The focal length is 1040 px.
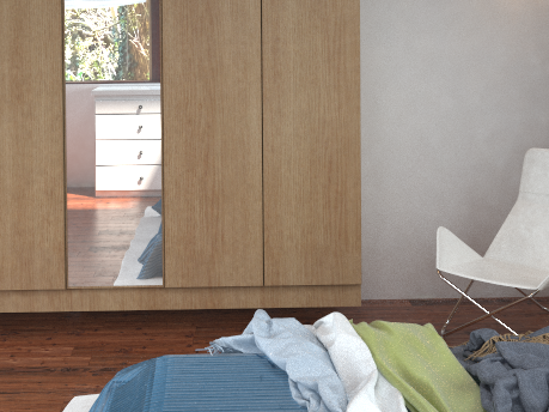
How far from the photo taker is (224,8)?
4.54 metres

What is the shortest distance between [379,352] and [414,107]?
2.23 metres

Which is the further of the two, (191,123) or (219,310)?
(219,310)

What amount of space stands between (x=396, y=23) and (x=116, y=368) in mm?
2165

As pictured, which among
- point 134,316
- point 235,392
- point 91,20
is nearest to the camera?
point 235,392

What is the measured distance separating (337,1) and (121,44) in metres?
0.98

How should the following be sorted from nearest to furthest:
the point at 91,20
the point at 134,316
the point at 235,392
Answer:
the point at 235,392 < the point at 91,20 < the point at 134,316

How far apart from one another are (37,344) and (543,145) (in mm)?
2645

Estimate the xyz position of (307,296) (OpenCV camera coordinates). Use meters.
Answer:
(0.15, 0.40, 4.81)

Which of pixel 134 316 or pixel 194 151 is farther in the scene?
pixel 134 316

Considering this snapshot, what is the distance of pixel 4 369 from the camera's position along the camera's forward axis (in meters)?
4.35

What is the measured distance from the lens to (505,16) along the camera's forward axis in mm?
5205

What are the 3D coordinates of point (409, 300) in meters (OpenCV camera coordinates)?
(0.68, 0.46, 5.40)

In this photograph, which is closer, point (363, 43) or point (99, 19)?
point (99, 19)

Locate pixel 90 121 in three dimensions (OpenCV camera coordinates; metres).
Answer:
(-0.82, -0.37, 4.60)

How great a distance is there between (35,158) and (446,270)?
6.10 ft

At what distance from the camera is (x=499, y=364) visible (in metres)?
3.01

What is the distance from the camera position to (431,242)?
5.38m

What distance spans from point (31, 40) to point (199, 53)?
0.74m

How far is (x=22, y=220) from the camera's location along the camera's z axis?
4644mm

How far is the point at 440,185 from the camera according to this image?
533cm

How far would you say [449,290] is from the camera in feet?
17.8

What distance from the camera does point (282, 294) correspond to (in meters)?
4.80
